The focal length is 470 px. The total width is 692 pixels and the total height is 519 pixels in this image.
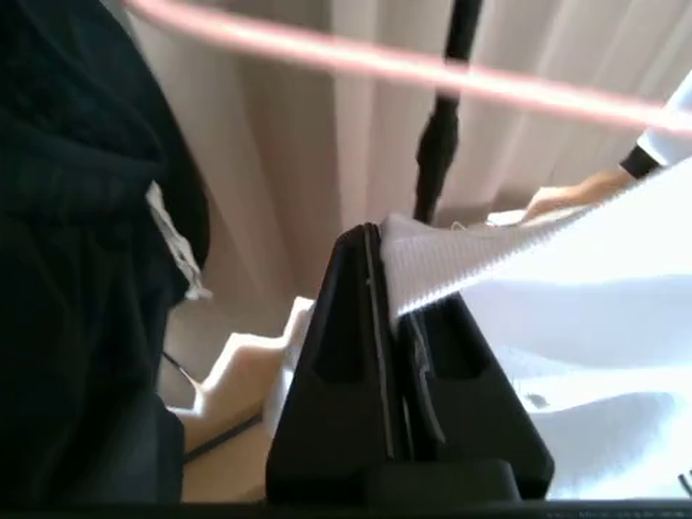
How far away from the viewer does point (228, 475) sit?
109.3 centimetres

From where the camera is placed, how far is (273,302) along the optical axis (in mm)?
1018

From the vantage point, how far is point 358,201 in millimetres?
872

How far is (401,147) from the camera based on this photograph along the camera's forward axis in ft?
2.632

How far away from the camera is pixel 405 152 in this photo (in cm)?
81.5

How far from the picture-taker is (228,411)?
120.4 cm

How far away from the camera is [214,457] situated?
3.723ft

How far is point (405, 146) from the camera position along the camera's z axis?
2.629 feet
